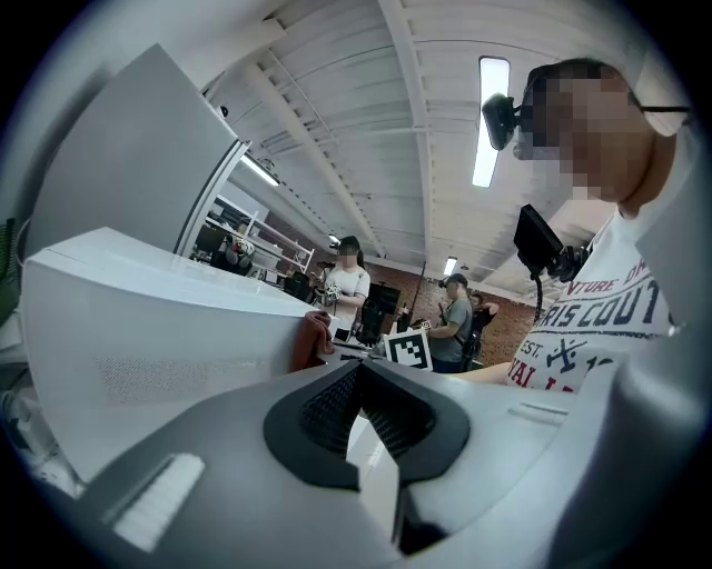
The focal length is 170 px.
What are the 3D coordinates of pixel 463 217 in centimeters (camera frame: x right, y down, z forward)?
(180.2, -106.8, 246.8)

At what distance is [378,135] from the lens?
5.307 feet

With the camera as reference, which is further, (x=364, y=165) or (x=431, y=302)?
(x=431, y=302)

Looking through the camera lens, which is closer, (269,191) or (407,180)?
(407,180)

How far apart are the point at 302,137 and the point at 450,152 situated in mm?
1856

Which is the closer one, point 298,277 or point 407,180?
point 407,180

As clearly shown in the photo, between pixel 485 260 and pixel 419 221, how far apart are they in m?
1.982

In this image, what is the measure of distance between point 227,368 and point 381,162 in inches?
103.58

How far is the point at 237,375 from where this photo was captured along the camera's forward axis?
0.179 m

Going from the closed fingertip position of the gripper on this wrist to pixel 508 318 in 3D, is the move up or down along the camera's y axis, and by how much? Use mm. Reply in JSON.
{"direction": "down", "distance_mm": 1048}

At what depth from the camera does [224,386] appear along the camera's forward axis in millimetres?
162

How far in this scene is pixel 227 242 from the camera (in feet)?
5.314

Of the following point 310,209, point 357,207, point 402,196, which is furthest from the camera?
point 310,209

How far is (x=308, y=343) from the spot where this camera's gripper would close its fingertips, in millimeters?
171

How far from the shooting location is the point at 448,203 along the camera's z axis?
91.92 inches

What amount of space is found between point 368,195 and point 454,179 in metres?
1.529

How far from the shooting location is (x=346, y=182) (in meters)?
2.747

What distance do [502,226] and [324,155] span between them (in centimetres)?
305.3

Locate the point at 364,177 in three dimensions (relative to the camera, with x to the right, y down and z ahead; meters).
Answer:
(0.121, -1.671, 2.468)

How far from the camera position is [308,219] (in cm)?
454.3

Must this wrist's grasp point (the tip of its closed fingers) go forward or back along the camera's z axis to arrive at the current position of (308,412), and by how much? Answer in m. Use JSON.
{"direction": "back", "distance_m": 0.047}

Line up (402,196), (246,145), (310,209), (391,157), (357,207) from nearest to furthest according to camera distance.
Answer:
(246,145), (391,157), (402,196), (357,207), (310,209)

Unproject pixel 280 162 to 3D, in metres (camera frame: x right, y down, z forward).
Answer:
(-1.421, -2.203, 2.608)

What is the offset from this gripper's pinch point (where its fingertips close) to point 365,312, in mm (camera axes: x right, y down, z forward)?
(177, 652, 3443)

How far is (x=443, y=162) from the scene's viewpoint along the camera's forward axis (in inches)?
65.53

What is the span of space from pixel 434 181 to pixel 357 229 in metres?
2.713

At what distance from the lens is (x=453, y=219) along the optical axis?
2.648 meters
